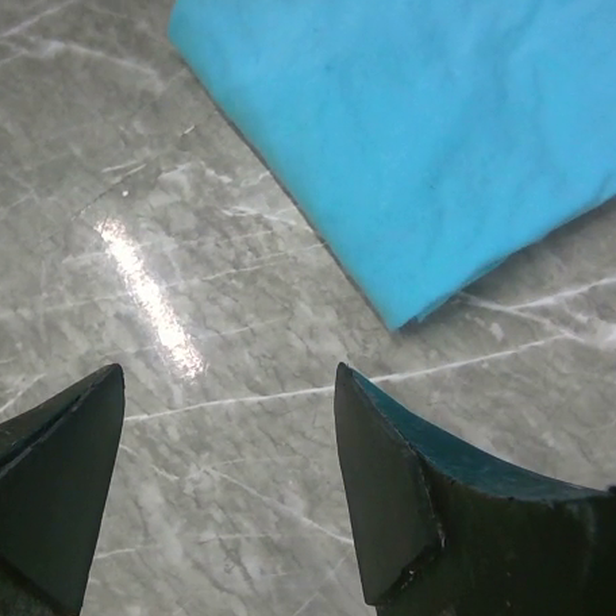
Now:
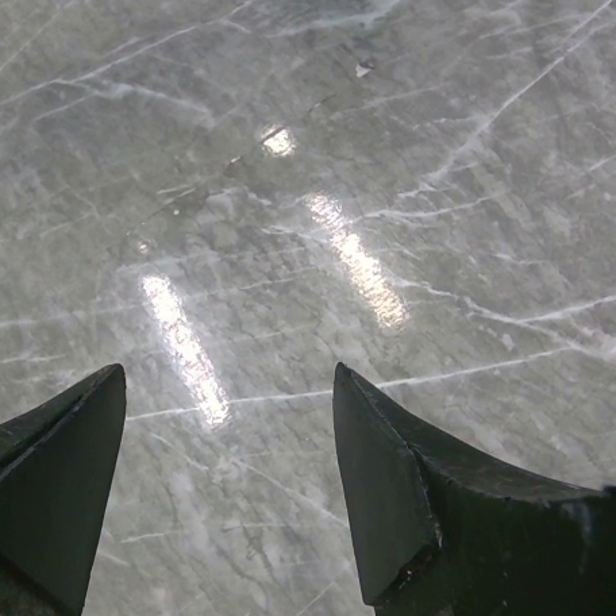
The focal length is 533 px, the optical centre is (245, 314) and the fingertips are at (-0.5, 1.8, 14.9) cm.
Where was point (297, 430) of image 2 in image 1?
[272, 434]
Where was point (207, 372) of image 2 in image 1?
[171, 373]
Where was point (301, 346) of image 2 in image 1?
[273, 342]
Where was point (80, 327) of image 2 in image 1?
[27, 327]
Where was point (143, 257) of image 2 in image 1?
[92, 245]
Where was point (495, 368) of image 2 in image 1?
[483, 360]
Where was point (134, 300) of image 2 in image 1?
[85, 295]
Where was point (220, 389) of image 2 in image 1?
[187, 392]
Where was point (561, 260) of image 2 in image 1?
[554, 239]
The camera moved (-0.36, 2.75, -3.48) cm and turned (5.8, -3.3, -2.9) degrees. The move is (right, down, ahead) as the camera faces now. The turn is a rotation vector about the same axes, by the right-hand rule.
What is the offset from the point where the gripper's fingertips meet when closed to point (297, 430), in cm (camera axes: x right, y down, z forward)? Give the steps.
In image 1: (272, 434)
Lens distortion: small
With the camera's turn undone = (272, 434) rotated by (-5.8, 3.3, 2.9) degrees = (296, 495)
Parallax in y = 495 - 430 = 65 px
Pixels from centre = 495 - 314 = 181 px
Depth = (focal length * move down - pixels from centre * move ahead) / parallax = (533 * 2.75 - 181 * (-3.48)) / 65 = (1465.75 - (-629.88)) / 65 = 2095.63 / 65 = 32.2 cm
Right of the camera = (x - centre x) * depth / focal length = (297 - 245) * 32.2 / 533 = 3.1 cm
Down from the camera = (y - centre y) * depth / focal length = (430 - 314) * 32.2 / 533 = 7.0 cm
From the fingertips = (right, down, depth) - fingertips = (3.1, 7.0, 32.2) - (-0.5, 1.8, 14.9) = (3.6, 5.2, 17.3) cm
Between the fingers? no
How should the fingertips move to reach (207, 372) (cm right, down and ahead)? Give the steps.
In image 1: (171, 373)
Lens distortion: small
With the camera's turn undone = (171, 373) rotated by (-5.8, 3.3, 2.9) degrees = (197, 425)
Parallax in y = 425 - 372 = 53 px
Pixels from centre = 425 - 314 = 111 px
Depth = (focal length * move down - pixels from centre * move ahead) / parallax = (533 * 2.75 - 111 * (-3.48)) / 53 = (1465.75 - (-386.28)) / 53 = 1852.03 / 53 = 34.9 cm
Right of the camera = (x - centre x) * depth / focal length = (207 - 245) * 34.9 / 533 = -2.5 cm
Down from the camera = (y - centre y) * depth / focal length = (372 - 314) * 34.9 / 533 = 3.8 cm
From the fingertips = (right, down, depth) - fingertips = (-2.5, 3.8, 34.9) - (-0.5, 1.8, 14.9) = (-2.0, 2.0, 20.0) cm
Between the fingers? no
